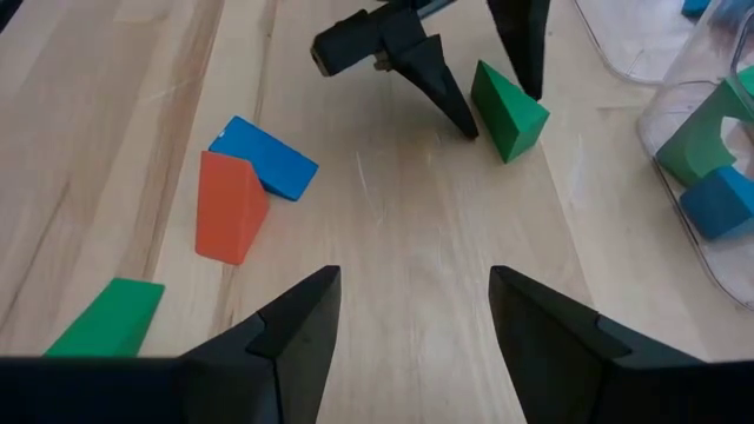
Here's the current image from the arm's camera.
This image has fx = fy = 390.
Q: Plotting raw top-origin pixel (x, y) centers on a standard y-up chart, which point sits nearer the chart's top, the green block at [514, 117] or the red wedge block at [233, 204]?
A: The red wedge block
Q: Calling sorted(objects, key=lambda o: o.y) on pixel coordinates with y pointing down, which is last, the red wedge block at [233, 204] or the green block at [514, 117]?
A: The red wedge block
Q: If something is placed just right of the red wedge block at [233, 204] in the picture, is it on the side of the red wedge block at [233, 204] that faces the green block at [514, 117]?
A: Yes
